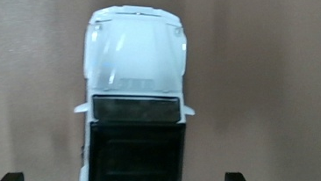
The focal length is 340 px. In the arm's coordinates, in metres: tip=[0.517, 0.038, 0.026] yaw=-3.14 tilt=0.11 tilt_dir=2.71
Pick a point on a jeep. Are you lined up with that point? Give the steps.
Jeep: pixel (133, 100)
Going straight down, the gripper lands at: (125, 180)
Error right in the picture: about 0.005 m
Error up in the picture: about 0.039 m
Picture right, in the arm's axes = (cos(yaw), sin(yaw)) = (cos(-3.14), sin(-3.14)) = (-1.000, -0.002)
Picture up, in the arm's axes = (-sin(yaw), cos(yaw)) = (0.002, -1.000)
Move = error right * picture right + error up * picture up = 0.005 * (-1.000, -0.002) + 0.039 * (0.002, -1.000) = (-0.005, -0.039) m
Goal = tip + move = (0.517, 0.038) + (-0.005, -0.039) = (0.512, -0.001) m
Length of the move = sqrt((-0.005)^2 + (-0.039)^2) = 0.039 m
Lined up (within 0.02 m)? 0.039 >= 0.02, so no
